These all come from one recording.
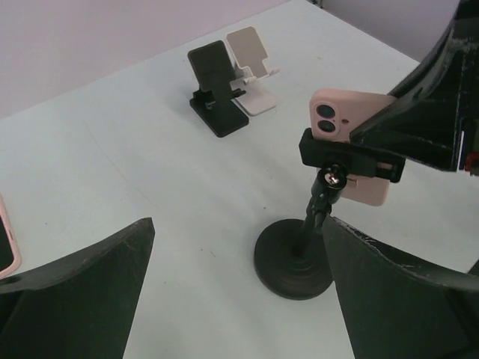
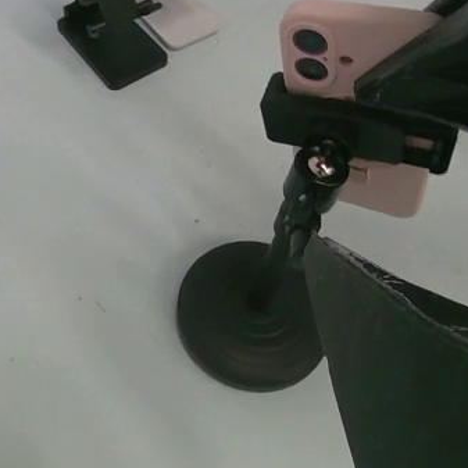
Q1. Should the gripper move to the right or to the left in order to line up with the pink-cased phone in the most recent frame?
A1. right

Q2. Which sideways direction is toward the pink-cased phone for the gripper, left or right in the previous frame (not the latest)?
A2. right

